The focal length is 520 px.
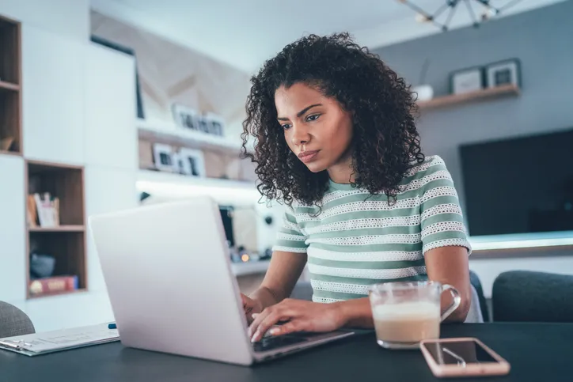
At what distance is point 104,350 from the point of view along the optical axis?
91 cm

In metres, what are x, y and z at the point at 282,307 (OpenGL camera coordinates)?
(-0.01, -0.18, -0.82)

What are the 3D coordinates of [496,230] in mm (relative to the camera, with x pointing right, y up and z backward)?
(1616, -304, -4035)

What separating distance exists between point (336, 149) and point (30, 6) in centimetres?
236

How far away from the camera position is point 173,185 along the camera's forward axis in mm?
3938

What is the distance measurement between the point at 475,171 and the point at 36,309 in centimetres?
322

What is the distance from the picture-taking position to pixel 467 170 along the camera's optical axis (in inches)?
164

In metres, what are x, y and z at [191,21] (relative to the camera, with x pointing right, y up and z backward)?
(-0.75, 1.33, -4.14)

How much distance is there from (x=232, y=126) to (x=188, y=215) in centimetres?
433

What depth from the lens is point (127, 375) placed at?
2.36 feet

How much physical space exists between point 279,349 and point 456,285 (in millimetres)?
397

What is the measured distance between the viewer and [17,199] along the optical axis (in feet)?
8.73

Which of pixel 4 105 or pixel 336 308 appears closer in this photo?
pixel 336 308

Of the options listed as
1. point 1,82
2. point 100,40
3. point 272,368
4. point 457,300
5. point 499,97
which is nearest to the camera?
point 272,368

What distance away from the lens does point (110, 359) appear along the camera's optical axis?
2.72 ft

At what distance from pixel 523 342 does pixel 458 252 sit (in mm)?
299

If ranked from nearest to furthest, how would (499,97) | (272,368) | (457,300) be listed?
1. (272,368)
2. (457,300)
3. (499,97)

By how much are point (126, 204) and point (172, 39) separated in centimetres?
176

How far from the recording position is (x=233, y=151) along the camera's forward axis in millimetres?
4723

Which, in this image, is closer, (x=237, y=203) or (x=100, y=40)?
(x=100, y=40)

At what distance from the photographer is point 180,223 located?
2.34 feet

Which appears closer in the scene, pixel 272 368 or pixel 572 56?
pixel 272 368

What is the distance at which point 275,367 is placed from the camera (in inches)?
27.3
